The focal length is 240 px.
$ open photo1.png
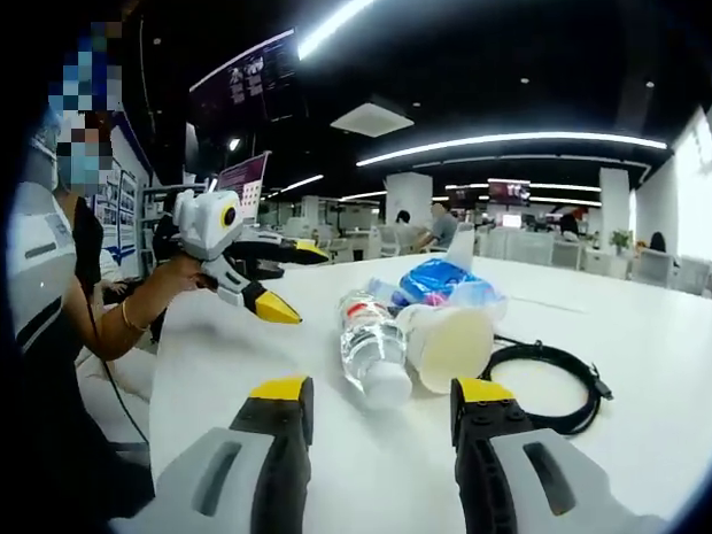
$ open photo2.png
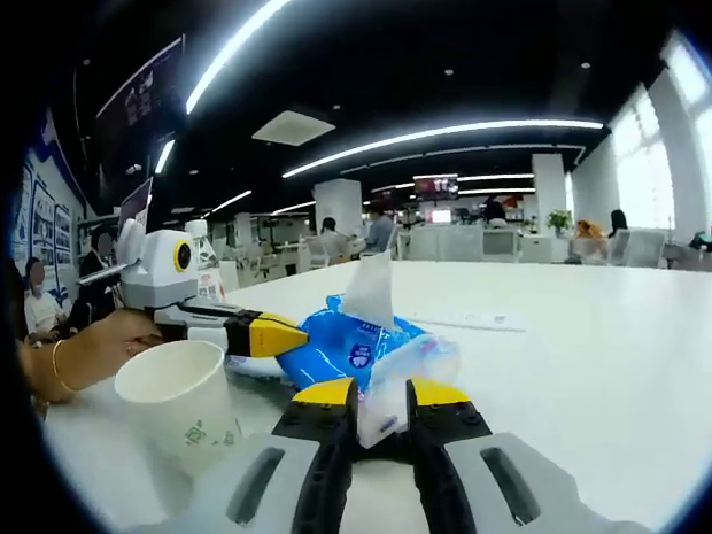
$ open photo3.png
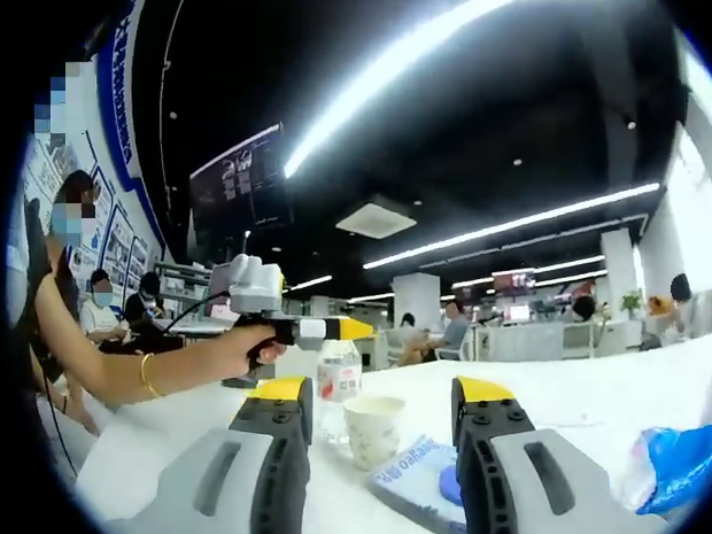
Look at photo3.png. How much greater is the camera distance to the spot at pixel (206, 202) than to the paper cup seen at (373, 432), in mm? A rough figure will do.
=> My estimate is 697 millimeters.
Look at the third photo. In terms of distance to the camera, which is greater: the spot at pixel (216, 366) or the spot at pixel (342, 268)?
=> The spot at pixel (342, 268), by depth.
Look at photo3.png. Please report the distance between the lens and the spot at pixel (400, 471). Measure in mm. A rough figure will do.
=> 178 millimeters, roughly.
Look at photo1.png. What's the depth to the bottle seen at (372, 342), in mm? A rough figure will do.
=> About 185 millimeters from the camera.
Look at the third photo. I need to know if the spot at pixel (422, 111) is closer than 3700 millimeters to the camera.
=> yes
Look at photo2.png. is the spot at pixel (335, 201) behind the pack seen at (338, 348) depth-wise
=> yes
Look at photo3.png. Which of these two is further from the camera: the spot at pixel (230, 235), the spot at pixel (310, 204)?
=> My answer is the spot at pixel (310, 204).
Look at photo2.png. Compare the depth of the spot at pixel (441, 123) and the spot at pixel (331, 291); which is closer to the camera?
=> The spot at pixel (331, 291) sits closer.
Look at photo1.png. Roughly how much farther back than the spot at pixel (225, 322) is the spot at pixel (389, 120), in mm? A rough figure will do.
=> About 2729 millimeters further away.
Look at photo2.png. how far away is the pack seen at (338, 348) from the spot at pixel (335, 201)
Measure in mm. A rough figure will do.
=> Around 5147 millimeters.
